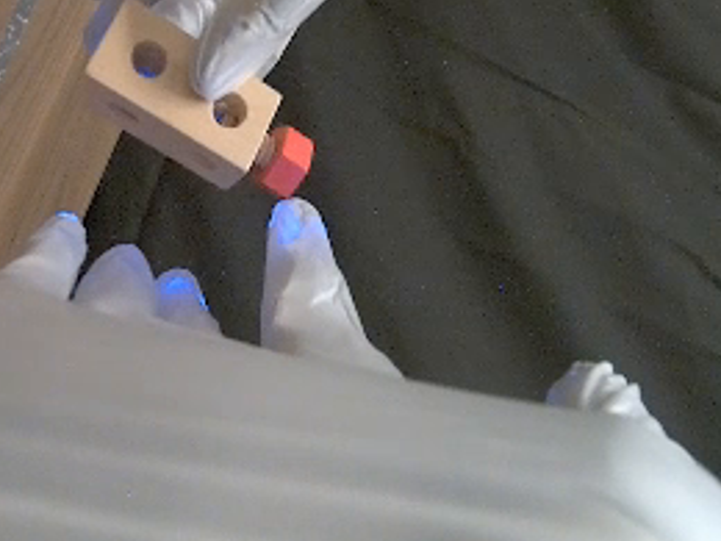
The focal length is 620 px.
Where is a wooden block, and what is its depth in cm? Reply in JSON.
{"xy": [140, 65], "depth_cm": 20.8}
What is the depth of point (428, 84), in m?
0.661
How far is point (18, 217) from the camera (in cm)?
46.2
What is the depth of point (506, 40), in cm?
67.1
